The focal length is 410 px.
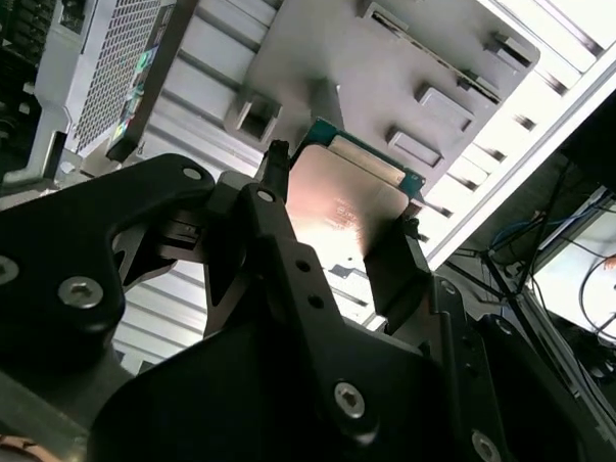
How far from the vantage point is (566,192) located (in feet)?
4.49

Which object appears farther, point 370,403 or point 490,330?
point 490,330

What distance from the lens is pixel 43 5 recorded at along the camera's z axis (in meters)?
0.32

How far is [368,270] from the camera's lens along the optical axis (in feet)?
0.50

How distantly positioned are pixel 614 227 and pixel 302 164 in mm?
1526

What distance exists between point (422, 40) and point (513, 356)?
0.32 meters

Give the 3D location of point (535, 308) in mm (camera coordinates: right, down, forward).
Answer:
(662, 224, 1173)

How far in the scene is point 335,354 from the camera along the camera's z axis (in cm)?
6.9

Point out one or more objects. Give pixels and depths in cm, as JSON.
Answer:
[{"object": "cpu", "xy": [340, 202], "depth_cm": 14.1}]

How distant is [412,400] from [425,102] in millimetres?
336

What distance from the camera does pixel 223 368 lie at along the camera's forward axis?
6.6 cm

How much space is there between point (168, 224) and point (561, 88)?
0.41m

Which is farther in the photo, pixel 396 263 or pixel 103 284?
pixel 396 263

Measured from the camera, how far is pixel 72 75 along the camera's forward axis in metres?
0.20

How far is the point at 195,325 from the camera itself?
54.9 cm

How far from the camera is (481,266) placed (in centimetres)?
144.3

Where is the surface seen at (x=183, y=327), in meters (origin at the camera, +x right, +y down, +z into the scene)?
(-0.170, 0.132, 0.551)

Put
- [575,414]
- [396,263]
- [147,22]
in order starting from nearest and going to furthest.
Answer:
[575,414]
[396,263]
[147,22]
